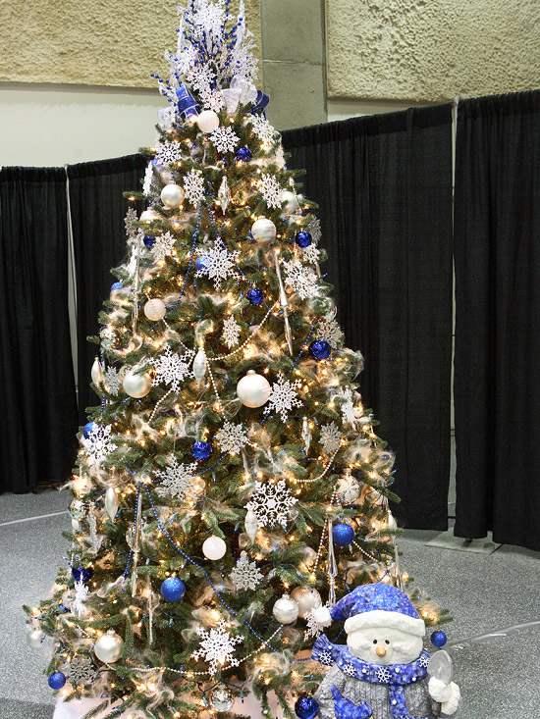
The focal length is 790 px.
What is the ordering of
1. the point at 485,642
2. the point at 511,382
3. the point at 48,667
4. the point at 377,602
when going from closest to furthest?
the point at 377,602 < the point at 48,667 < the point at 485,642 < the point at 511,382

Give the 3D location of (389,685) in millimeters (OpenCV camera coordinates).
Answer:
(238, 649, 1568)

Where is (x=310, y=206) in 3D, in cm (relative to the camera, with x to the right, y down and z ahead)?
(10, -38, 198)

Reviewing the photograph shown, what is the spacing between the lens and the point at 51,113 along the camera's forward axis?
470 cm

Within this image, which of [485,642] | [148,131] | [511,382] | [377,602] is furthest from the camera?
[148,131]

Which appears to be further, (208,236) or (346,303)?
(346,303)

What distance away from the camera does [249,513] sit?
1.75m

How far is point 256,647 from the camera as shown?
1.80 meters

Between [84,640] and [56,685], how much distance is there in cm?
18

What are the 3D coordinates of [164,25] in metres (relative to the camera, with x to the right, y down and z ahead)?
(-0.64, -2.02, 4.75)

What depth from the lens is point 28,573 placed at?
3.36 meters

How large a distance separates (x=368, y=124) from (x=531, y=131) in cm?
75

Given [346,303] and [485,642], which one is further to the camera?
[346,303]

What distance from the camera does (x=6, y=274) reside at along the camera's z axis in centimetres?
464

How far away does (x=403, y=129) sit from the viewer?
3428mm

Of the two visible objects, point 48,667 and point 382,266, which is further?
point 382,266

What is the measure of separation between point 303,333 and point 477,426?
1625 mm

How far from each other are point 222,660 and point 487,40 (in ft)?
15.9

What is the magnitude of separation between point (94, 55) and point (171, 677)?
3.90m

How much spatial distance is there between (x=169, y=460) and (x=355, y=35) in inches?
159

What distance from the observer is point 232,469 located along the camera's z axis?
6.07 feet

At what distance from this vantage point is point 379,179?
3541mm

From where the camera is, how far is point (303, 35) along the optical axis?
194 inches
